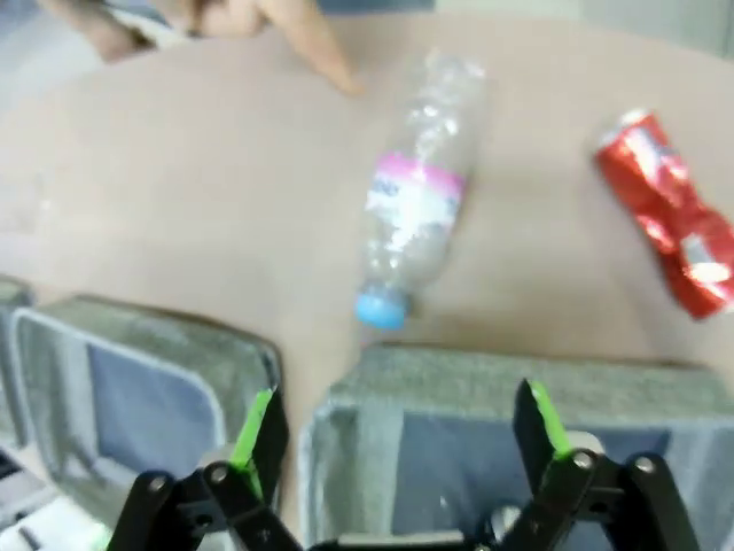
Question: camera to the bottle at (416,195) distance pls
Answer: 8.9 inches

Question: Which one is deeper in the image, the spot at (466,493) or the spot at (560,439)?
Answer: The spot at (466,493)

Question: what is distance of the spot at (197,451) to the camera
Answer: 13.9 inches

Question: What's the depth of the spot at (301,138) in this frame?
Answer: 11.7 inches

Question: From where this photo was taken, how far away is the spot at (401,478)?
Answer: 11.6 inches

Question: Distance of the spot at (654,344) from the lens?
Answer: 9.4 inches

Question: Tell me the distance from the camera to the spot at (567,411).
Answer: 7.4 inches

